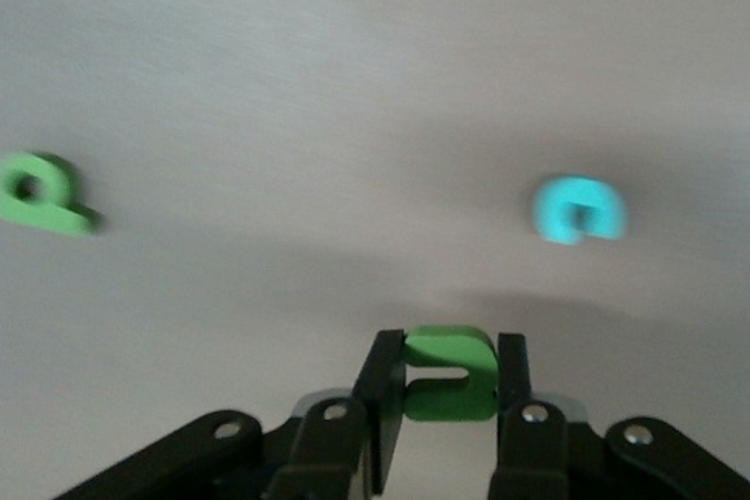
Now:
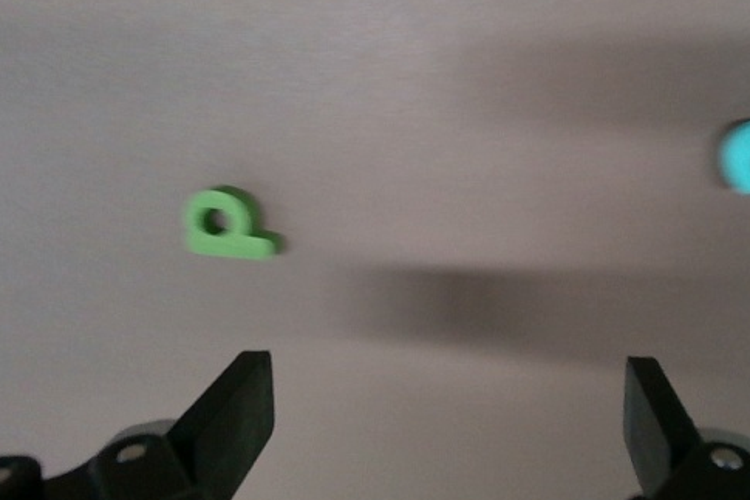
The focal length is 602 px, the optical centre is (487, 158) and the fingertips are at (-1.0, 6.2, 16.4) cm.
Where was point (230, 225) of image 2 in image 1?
[44, 194]
